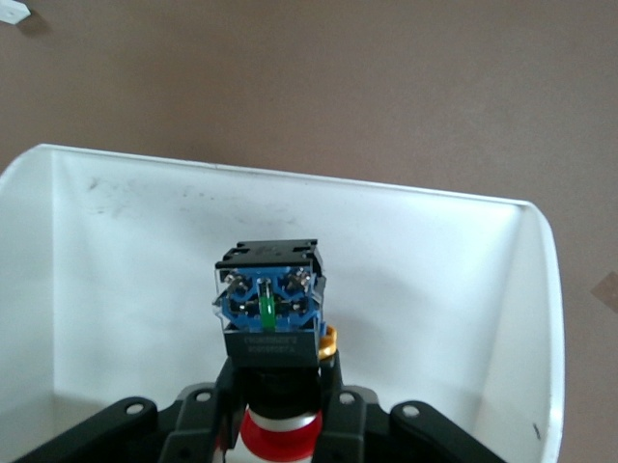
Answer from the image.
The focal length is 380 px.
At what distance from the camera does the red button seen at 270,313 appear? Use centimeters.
12.5 cm.
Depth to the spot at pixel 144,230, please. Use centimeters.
21.9 cm.
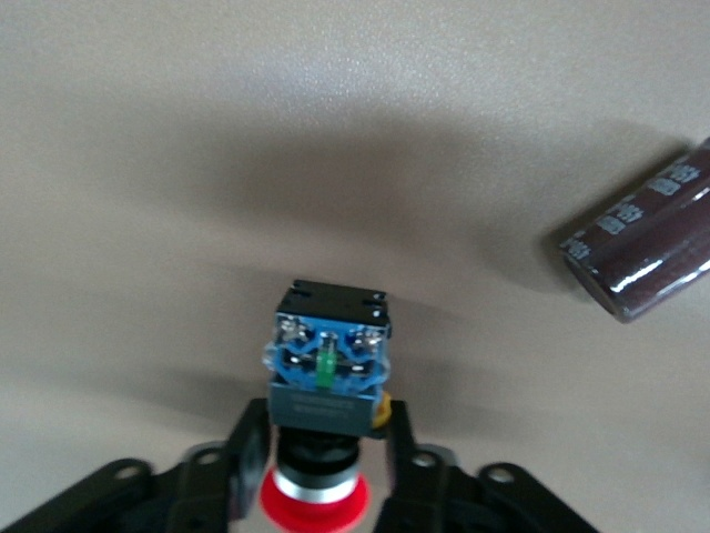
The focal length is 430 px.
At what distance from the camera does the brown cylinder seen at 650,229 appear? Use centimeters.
11.5 cm.
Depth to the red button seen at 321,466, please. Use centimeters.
13.5 cm.
